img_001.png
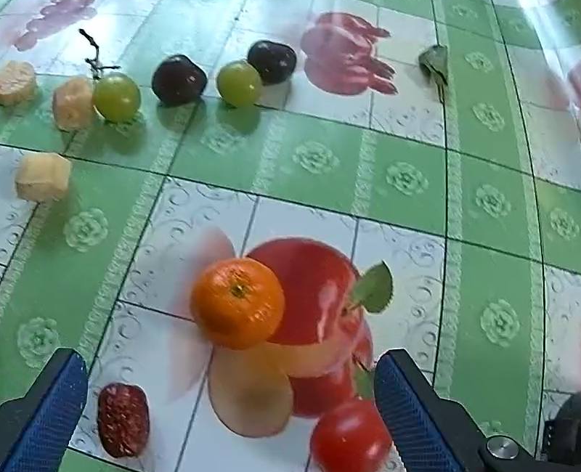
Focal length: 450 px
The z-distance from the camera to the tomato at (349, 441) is 15 cm.
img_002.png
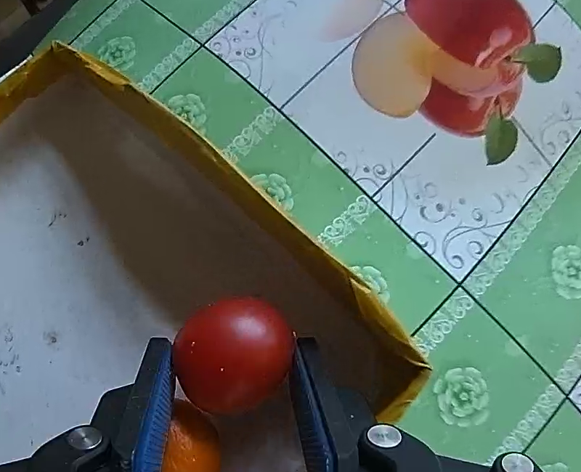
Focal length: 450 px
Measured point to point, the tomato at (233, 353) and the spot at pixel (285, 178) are 8 cm apart.
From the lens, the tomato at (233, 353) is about 11 cm away.
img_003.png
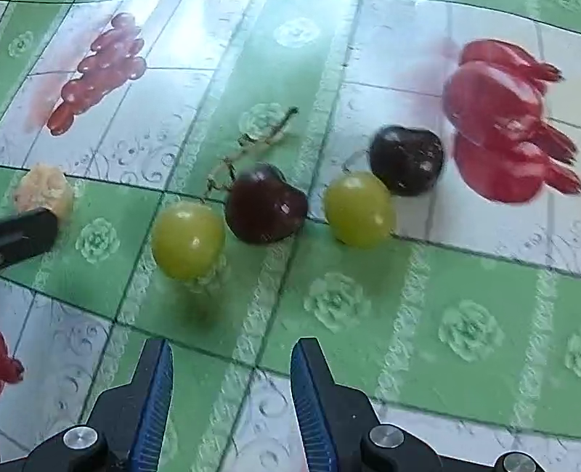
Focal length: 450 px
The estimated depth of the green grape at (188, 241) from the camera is 15 cm.
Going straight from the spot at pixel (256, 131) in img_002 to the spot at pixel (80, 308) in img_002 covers 9 cm.
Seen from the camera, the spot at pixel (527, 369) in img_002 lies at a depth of 14 cm.
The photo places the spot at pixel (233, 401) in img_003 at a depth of 15 cm.
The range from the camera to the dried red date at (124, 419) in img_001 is 15 cm.
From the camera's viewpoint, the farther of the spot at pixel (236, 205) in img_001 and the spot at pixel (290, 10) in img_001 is the spot at pixel (290, 10) in img_001.
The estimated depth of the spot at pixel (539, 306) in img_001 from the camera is 20 cm.
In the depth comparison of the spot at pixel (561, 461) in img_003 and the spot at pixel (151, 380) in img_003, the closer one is the spot at pixel (151, 380) in img_003.
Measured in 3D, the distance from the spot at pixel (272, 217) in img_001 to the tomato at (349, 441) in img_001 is 11 cm.
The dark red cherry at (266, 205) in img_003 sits 15 cm from the camera.
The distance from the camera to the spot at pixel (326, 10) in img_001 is 30 cm.
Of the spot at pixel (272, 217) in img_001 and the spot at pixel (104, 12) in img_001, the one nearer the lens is the spot at pixel (272, 217) in img_001.
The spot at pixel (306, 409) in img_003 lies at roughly 10 cm from the camera.
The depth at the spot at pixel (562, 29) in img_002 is 16 cm.
